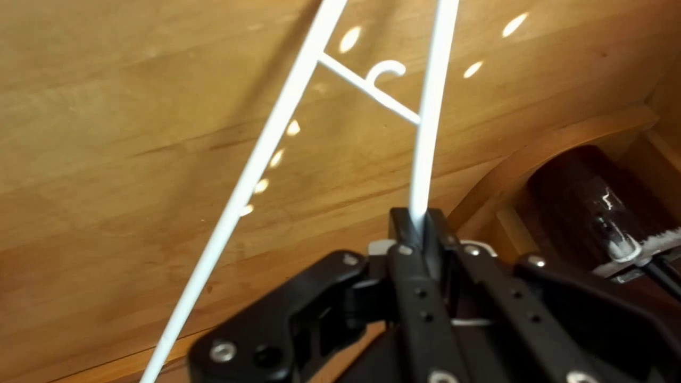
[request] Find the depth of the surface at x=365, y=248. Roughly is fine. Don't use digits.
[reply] Thirty-seven centimetres.
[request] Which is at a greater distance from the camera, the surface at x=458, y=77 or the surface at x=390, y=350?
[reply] The surface at x=458, y=77.
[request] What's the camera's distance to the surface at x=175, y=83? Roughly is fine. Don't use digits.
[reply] Seventeen centimetres.
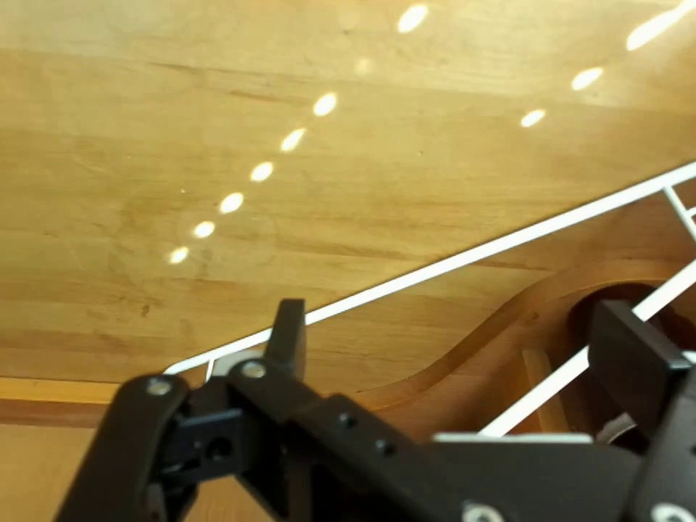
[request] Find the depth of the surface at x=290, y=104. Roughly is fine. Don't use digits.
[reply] Twenty-six centimetres.
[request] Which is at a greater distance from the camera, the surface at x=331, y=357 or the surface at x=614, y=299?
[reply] The surface at x=331, y=357.
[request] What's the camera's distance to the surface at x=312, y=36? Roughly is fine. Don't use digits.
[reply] Twenty-four centimetres.
